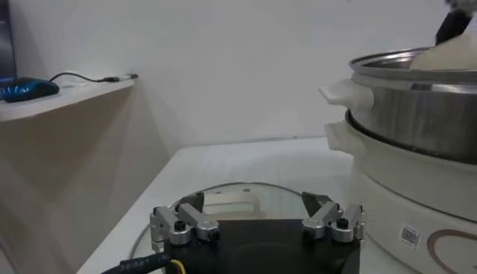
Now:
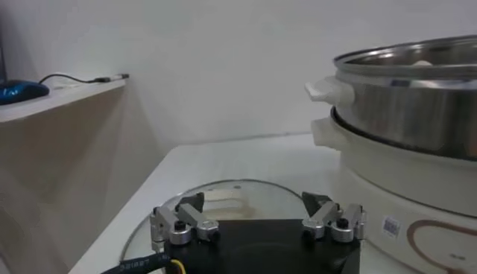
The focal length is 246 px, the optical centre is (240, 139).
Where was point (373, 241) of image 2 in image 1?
[388, 249]
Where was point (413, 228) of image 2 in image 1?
[434, 238]
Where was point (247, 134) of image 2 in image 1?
[254, 137]
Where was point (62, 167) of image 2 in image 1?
[68, 166]
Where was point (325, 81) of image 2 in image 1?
[342, 84]
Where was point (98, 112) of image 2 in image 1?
[106, 111]
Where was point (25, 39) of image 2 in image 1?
[36, 38]
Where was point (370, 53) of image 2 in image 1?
[387, 56]
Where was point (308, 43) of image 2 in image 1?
[318, 46]
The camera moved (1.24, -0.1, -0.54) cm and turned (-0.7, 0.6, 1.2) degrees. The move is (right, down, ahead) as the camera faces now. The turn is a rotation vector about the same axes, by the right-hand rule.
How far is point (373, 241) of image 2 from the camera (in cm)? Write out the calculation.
Match in image 1: (388, 249)
Lens distortion: small
Without the rotation = (388, 249) rotated by (0.7, -0.6, -1.2) degrees = (386, 242)
Shift in x = 386 - 373 = 13 px
Pixels from centre = 386 - 240 = 146 px
Depth = (focal length * move right - pixels from centre * move ahead) / shift = (246 * 1.24 - 146 * (-0.54)) / 13 = (305.04 - (-78.84)) / 13 = 383.88 / 13 = 29.5 cm
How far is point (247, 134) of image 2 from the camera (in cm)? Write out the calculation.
Match in image 1: (254, 137)
Lens distortion: small
Without the rotation = (254, 137) rotated by (0.7, -0.6, -1.2) degrees = (251, 134)
Shift in x = 251 - 247 = 4 px, too small to triangulate
Depth by eye: about 69.1 cm
